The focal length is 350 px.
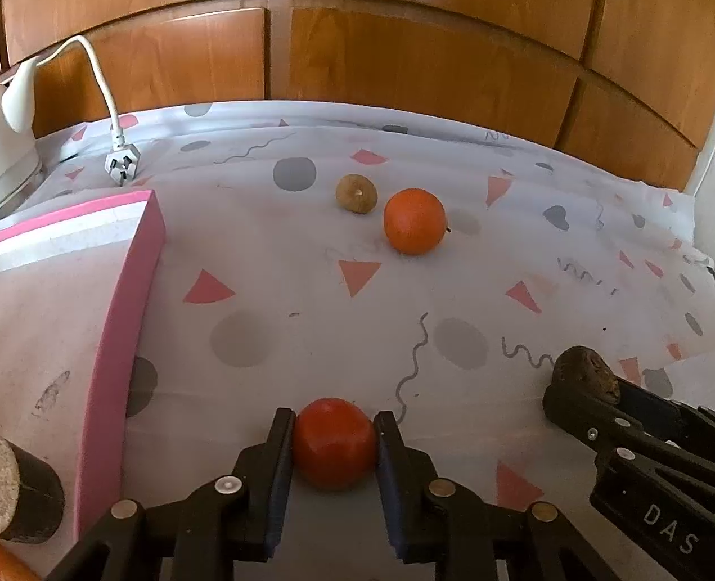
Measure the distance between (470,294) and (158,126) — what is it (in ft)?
1.14

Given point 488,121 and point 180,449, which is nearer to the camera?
point 180,449

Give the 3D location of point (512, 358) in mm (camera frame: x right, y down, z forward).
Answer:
(79, 32, 160)

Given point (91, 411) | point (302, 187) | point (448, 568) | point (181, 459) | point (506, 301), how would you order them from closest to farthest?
point (448, 568) → point (91, 411) → point (181, 459) → point (506, 301) → point (302, 187)

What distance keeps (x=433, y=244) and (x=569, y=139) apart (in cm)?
37.7

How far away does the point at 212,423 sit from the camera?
0.11 meters

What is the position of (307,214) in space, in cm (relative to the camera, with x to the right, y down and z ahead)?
(-3.1, -5.0, 21.8)

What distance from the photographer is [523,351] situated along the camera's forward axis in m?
0.16

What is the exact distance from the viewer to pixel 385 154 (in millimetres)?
307

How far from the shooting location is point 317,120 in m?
0.34

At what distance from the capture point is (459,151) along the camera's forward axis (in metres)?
0.34

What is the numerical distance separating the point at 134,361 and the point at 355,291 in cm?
11.1

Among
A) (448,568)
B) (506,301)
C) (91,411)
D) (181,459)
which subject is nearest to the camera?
(448,568)

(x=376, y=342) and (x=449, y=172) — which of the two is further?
(x=449, y=172)

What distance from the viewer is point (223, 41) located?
28.2 centimetres

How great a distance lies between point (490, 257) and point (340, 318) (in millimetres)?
120

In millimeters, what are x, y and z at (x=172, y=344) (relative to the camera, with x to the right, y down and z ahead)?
(-80, 22, 133)

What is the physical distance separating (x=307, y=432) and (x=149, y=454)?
0.198ft

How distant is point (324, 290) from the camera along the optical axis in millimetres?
171

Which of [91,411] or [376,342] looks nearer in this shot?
[91,411]

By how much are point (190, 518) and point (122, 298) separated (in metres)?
0.09

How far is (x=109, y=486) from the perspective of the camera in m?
0.07

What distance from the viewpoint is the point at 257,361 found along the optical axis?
5.32 inches
